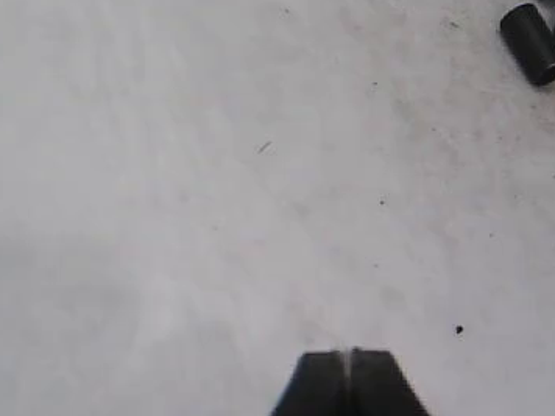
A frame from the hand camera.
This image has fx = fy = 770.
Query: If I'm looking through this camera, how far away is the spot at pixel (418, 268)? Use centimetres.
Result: 26.4
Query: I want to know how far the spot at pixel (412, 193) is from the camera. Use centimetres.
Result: 28.1
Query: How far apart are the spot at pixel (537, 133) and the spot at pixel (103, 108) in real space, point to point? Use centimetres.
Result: 18.0
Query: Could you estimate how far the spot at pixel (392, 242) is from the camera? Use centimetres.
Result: 26.6
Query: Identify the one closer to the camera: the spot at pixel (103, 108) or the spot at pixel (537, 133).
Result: spot at pixel (103, 108)
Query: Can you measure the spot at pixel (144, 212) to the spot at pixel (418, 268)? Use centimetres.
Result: 9.5
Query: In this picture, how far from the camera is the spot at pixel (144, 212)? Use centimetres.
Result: 24.0
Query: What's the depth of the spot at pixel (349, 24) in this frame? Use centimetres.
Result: 31.8
